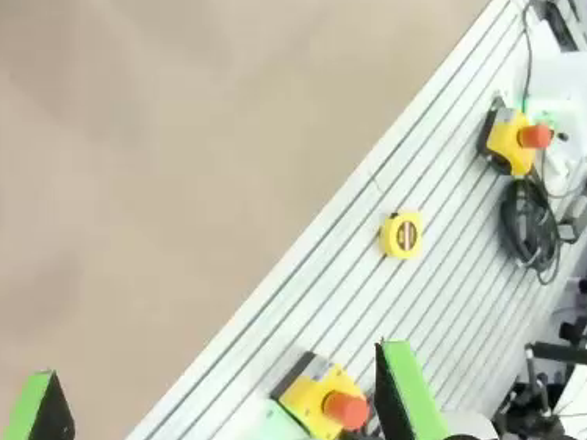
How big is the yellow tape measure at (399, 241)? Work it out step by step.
Physical size ≈ 5.7 cm
Edge pixels: (399, 213), (399, 257)
Apparent size = 257 - 213 = 44 px
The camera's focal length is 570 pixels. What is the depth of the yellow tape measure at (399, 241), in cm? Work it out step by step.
Distance from the camera = focal length × physical size / apparent size = 570 × 5.7 / 44 = 73.8 cm
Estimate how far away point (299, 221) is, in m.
0.49
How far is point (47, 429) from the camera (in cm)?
12.2
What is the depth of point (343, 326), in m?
0.70
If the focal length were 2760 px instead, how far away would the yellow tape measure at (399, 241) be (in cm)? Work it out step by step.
Distance from the camera = focal length × physical size / apparent size = 2760 × 5.7 / 44 = 357.5 cm
